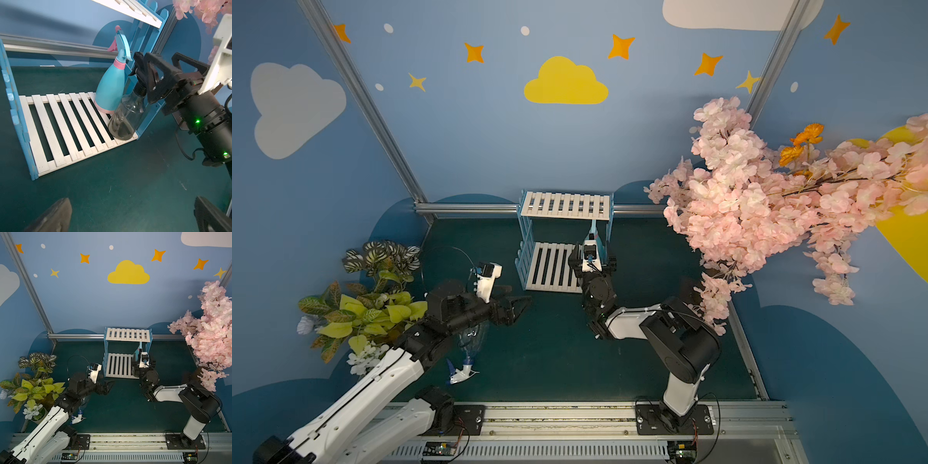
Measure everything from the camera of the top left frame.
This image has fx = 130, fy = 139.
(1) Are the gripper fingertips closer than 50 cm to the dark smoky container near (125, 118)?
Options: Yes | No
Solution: Yes
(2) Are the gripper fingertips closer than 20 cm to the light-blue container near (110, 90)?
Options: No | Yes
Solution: No
